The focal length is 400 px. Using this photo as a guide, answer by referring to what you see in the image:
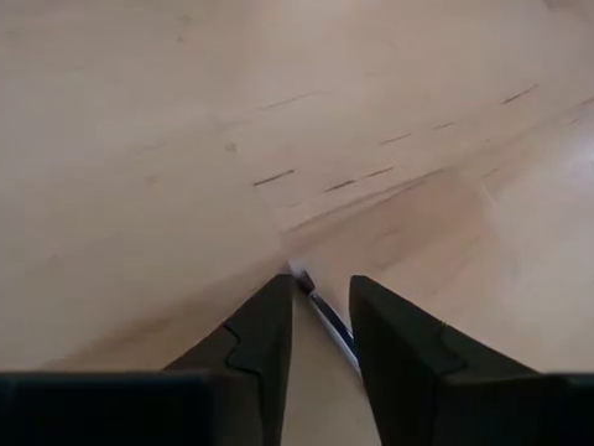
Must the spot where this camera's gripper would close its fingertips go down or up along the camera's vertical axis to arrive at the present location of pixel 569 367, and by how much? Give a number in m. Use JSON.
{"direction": "down", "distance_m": 0.030}

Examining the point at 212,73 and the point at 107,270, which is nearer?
the point at 107,270

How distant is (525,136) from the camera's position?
0.541ft

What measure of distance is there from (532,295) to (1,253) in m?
0.163

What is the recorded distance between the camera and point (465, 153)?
152 millimetres

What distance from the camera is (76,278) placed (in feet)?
0.317

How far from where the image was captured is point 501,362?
61 mm

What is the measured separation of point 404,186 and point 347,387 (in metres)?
0.067

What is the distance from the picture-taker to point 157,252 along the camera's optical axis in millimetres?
105

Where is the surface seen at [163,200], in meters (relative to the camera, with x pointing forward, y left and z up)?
(0.109, 0.037, 0.006)

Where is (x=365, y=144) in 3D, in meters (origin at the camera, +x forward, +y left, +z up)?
(0.137, -0.023, 0.027)

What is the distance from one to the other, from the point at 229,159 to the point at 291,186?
0.067 feet

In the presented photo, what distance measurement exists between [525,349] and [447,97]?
9.6 cm

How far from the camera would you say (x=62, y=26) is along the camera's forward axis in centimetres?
11.3

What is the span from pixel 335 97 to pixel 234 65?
0.036 meters

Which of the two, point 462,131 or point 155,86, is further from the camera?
point 462,131

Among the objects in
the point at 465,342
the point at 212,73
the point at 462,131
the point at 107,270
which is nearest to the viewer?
the point at 465,342

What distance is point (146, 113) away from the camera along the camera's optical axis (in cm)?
11.4

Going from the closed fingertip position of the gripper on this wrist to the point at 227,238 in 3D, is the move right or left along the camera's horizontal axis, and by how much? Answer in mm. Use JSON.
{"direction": "left", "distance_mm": 27}

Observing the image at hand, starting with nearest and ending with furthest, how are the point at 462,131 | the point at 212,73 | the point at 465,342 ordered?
the point at 465,342 < the point at 212,73 < the point at 462,131

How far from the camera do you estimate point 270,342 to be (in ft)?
0.229

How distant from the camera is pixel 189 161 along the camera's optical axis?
4.51 inches

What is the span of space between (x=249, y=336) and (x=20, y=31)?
107 millimetres

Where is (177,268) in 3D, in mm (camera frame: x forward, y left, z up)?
(105, 32, -12)

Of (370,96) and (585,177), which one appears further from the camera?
(585,177)

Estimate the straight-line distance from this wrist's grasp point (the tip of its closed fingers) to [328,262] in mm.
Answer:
14

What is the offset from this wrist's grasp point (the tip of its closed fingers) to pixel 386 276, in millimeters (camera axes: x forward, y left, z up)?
(16, -21, 3)
